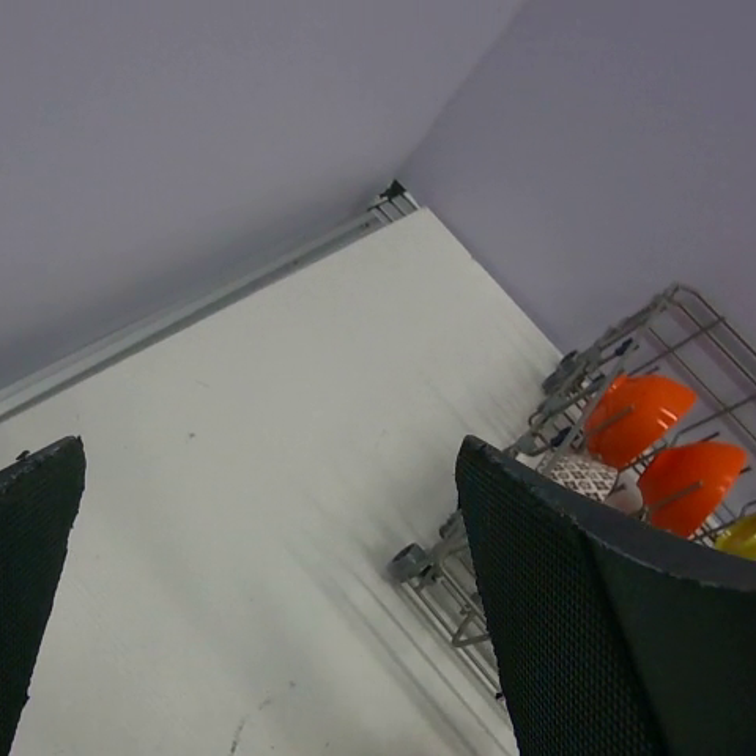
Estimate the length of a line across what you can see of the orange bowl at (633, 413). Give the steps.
Actual span ≈ 6.1 cm
Edge pixels: (608, 390), (658, 440)
Span in pixels = √((658 - 608)² + (440 - 390)²) = 71 px
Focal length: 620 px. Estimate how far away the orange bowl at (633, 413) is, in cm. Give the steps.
Depth = focal length × actual span / span in pixels = 620 × 6.1 / 71 = 53.3 cm
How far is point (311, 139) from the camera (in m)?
0.534
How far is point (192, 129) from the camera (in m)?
0.401
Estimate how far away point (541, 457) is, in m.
0.492
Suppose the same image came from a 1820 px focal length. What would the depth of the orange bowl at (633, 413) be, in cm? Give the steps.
Depth = focal length × actual span / span in pixels = 1820 × 6.1 / 71 = 156.4 cm
